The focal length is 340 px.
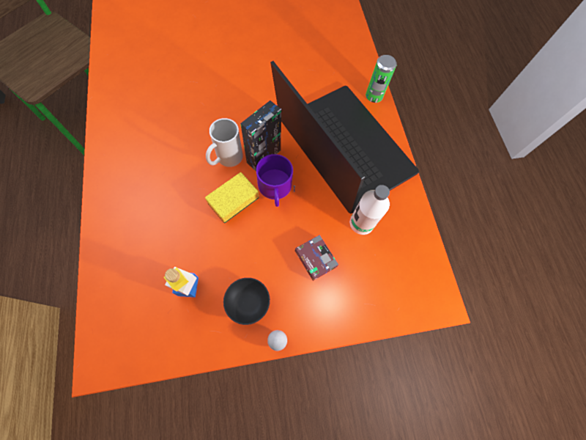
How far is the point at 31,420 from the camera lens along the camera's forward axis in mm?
1356

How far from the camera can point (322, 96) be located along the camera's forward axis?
1.003 m

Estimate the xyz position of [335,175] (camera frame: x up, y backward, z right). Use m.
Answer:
(0.105, -0.808, 0.100)

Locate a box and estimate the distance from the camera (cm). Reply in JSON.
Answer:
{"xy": [316, 257], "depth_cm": 80.9}

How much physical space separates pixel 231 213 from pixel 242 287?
0.184 metres

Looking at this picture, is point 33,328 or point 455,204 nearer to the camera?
point 33,328

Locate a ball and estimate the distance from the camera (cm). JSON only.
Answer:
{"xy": [277, 340], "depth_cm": 72.2}

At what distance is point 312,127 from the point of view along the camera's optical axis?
2.502 ft

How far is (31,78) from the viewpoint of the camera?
1.570 meters

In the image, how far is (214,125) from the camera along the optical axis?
2.745ft

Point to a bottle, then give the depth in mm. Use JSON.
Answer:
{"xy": [370, 210], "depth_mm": 739}

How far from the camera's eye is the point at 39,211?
1.820 m

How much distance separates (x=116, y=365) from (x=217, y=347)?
217 millimetres

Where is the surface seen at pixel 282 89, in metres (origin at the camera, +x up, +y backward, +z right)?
(0.308, -0.800, -0.025)

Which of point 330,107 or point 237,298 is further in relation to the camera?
point 330,107

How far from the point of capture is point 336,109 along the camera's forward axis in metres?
0.988

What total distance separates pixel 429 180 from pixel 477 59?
1.065 metres

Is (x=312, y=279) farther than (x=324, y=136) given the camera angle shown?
Yes

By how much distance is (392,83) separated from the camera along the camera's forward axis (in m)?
2.249

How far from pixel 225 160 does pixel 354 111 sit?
0.403 m
